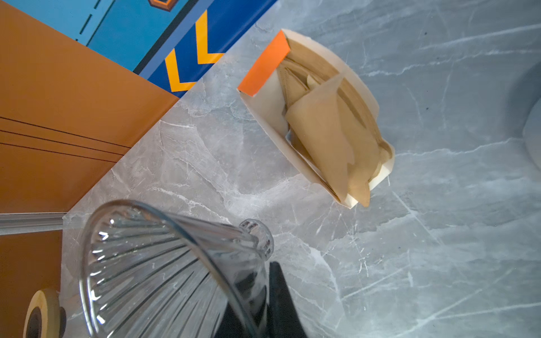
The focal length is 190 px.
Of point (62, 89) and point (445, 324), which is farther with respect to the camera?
point (62, 89)

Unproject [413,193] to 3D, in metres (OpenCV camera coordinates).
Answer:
(0.139, 0.026, 0.177)

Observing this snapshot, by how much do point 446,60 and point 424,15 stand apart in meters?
0.053

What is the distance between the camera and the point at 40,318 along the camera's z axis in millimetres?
258

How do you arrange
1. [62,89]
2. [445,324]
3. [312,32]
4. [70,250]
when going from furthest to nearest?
[70,250] > [62,89] > [312,32] > [445,324]

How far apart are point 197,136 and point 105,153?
1.033ft

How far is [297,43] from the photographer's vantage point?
14.0cm

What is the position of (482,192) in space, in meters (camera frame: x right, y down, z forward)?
(0.178, 0.022, 0.155)

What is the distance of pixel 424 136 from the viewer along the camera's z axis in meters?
0.179

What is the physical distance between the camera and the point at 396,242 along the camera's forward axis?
0.581 ft

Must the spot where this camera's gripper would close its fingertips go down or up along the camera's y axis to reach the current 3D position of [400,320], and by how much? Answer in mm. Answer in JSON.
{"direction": "down", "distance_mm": 79}

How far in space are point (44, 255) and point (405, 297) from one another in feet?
2.933

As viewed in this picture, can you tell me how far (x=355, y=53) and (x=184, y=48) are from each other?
0.929 ft

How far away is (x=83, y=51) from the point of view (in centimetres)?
28.9

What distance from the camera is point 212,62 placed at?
0.379 meters

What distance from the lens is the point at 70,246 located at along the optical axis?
0.542m

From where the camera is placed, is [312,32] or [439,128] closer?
[439,128]

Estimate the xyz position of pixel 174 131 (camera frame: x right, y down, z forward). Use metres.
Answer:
(-0.179, -0.060, 0.379)

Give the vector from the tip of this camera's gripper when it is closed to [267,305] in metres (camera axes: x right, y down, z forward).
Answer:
(0.003, 0.005, -0.015)

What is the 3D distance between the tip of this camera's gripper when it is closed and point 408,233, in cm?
15.6

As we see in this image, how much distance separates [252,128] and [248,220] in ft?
0.404

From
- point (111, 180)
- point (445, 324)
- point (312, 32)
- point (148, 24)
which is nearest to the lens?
point (445, 324)

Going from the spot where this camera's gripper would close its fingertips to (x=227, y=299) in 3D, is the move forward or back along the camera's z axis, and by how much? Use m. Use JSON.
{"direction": "back", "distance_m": 0.025}

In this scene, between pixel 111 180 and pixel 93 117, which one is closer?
pixel 93 117

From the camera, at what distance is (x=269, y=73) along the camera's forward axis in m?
0.147

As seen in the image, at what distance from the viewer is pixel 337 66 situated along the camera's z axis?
130 mm

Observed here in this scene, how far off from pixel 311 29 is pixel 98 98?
0.394 metres
